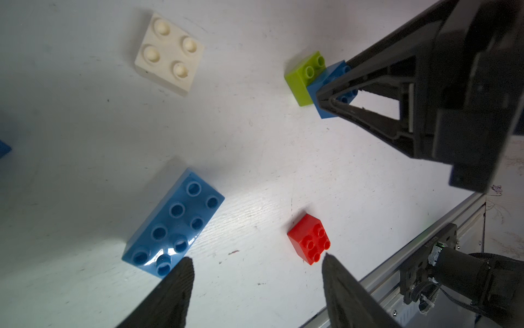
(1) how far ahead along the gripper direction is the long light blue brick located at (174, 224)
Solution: 1.1 in
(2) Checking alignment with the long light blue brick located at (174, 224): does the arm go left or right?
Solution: left
